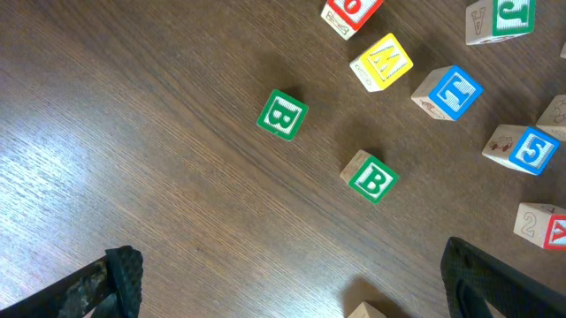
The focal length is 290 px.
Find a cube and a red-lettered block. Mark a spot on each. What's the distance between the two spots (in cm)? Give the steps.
Cube: pixel (522, 148), depth ≈ 22.2 cm
Red-lettered block: pixel (345, 20), depth ≈ 20.5 cm
Offset in the image plane ≈ 16.9 cm
Depth offset = 22.2 − 20.5 = 1.7 cm
Distance = √(offset in the image plane² + depth offset²) = √(16.9² + 1.7²) = 17.0 cm
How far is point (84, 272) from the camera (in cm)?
7.1
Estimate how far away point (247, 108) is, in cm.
24.5
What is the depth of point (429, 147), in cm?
25.2
